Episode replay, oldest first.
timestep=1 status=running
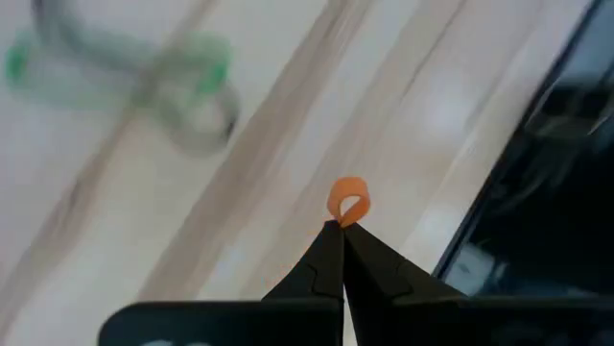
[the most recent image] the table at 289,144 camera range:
17.6cm
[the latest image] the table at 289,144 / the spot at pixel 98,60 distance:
9.5cm
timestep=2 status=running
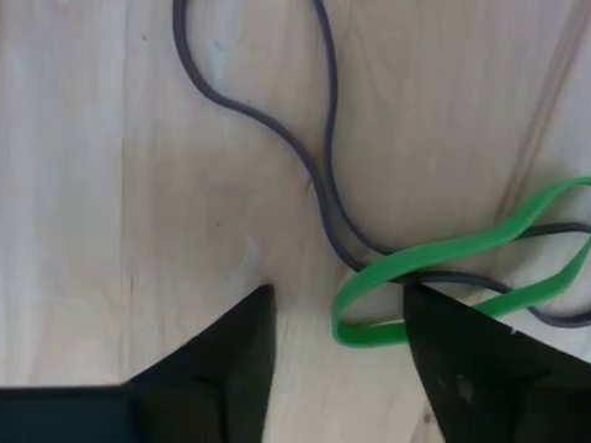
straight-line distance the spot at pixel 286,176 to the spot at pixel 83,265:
5.7cm
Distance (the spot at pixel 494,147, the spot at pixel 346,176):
3.5cm
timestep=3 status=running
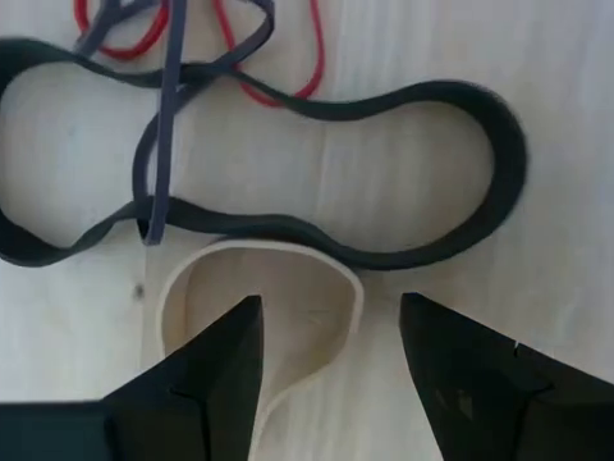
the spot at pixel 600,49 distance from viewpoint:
10.3cm
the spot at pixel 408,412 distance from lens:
12.0cm
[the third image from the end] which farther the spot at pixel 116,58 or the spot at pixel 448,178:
the spot at pixel 448,178
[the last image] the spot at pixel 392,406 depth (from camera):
12.0cm
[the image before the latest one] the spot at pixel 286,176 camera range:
9.5cm
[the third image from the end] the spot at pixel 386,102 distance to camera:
20.3cm
